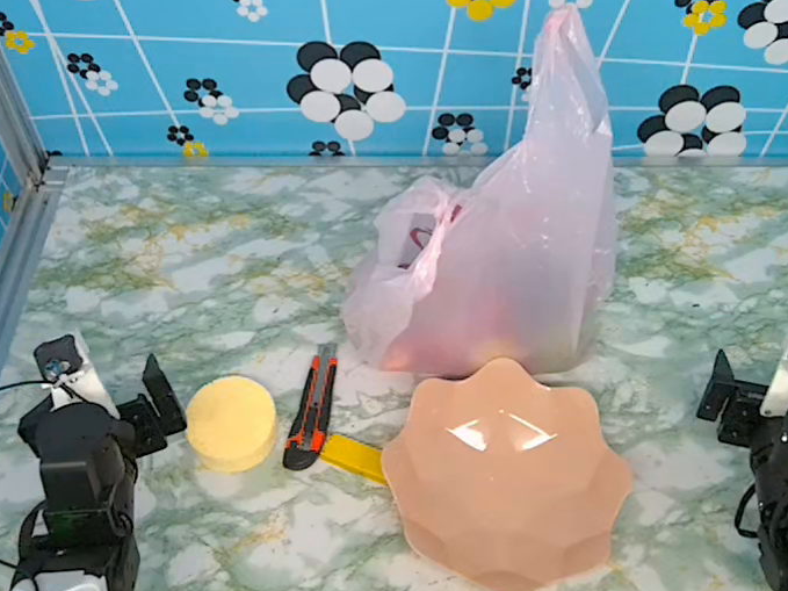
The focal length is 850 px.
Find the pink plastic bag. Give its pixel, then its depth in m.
(504, 265), 0.901 m
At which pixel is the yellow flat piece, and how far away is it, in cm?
(347, 454), 93.8 cm
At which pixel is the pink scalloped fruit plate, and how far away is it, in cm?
(501, 477), 92.7 cm
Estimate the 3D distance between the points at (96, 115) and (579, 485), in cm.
81.9
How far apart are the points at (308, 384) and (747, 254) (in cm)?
59.9
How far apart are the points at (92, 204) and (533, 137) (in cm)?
64.9
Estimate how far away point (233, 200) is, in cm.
119.2
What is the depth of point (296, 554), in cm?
87.9
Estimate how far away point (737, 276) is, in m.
1.10
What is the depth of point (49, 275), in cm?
110.8
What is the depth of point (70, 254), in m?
1.13
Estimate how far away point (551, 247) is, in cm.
89.7
